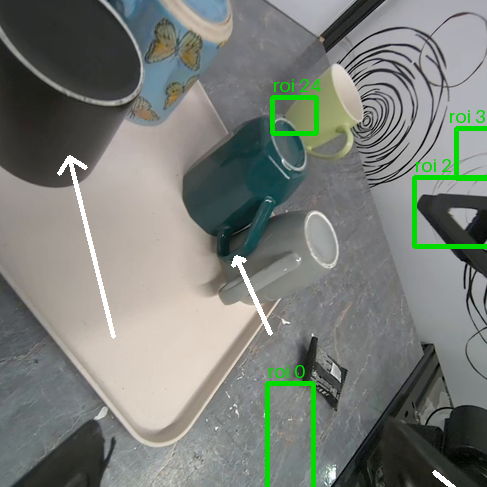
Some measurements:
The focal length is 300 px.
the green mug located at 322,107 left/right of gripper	Right.
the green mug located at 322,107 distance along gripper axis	40.0 cm.
